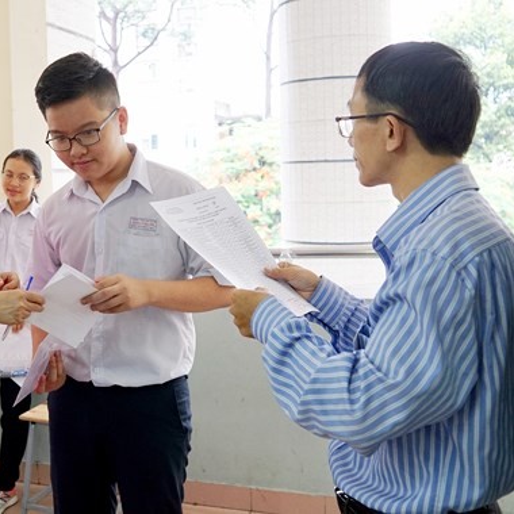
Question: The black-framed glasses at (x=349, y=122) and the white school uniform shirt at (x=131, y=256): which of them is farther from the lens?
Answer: The white school uniform shirt.

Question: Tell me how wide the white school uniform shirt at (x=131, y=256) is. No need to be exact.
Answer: 0.6 m.

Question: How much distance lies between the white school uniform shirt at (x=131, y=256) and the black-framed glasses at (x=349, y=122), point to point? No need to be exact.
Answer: 0.7 m.

